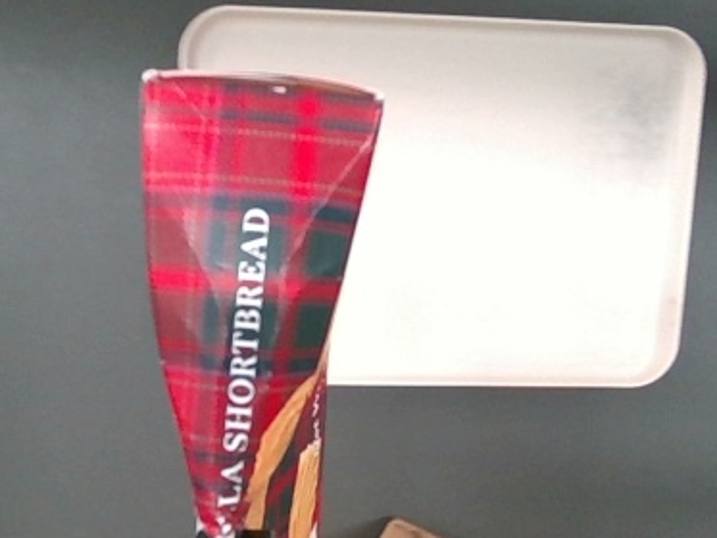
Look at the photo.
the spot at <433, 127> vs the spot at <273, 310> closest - The spot at <273, 310>
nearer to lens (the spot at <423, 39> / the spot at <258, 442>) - The spot at <258, 442>
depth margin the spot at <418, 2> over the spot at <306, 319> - 0.419 meters
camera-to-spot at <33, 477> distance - 0.525 meters
